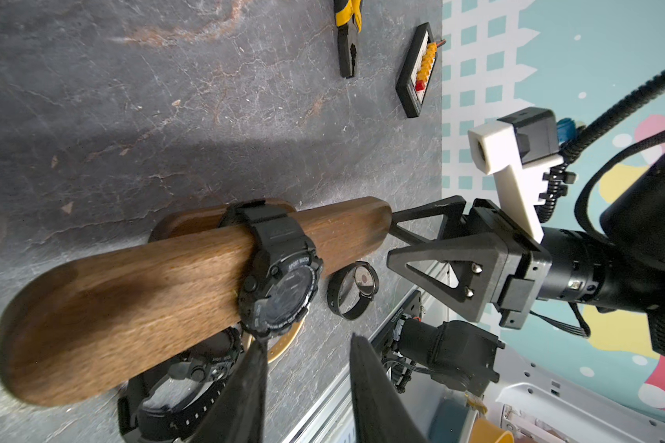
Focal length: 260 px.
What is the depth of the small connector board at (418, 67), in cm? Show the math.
Actual span ≈ 14.6 cm
Edge pixels: (404, 109), (431, 32)
Span in the image = √((431 − 404)² + (109 − 32)²) = 82 px
Distance from the camera = focal length × actual span / span in the image = 260 × 14.6 / 82 = 46.3 cm
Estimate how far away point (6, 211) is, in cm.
13.2
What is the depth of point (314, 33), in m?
0.282
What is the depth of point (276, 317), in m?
0.141
